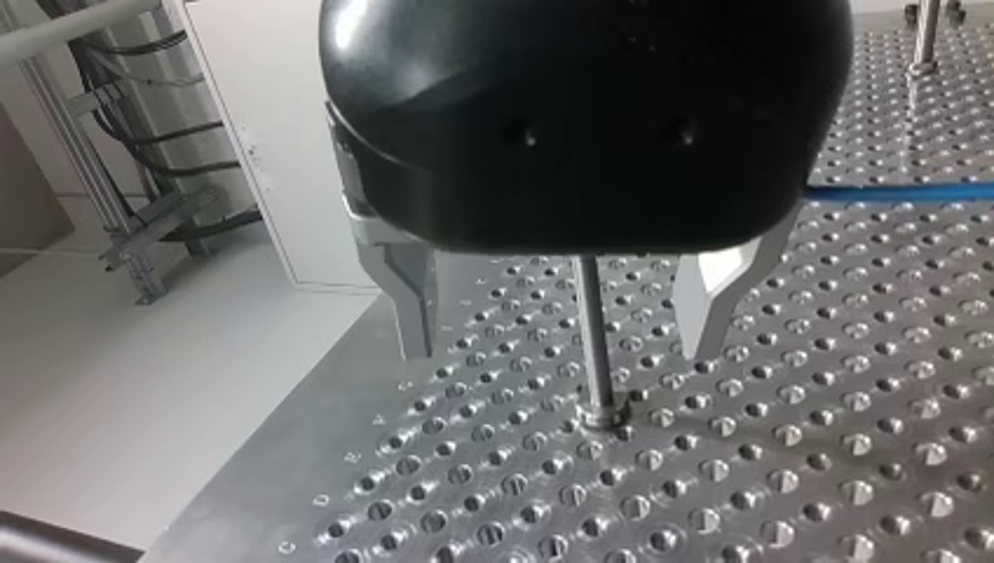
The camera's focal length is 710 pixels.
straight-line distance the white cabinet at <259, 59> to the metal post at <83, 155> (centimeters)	63
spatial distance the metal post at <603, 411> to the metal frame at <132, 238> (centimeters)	187
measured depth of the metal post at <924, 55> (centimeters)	47
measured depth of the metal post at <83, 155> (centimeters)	176
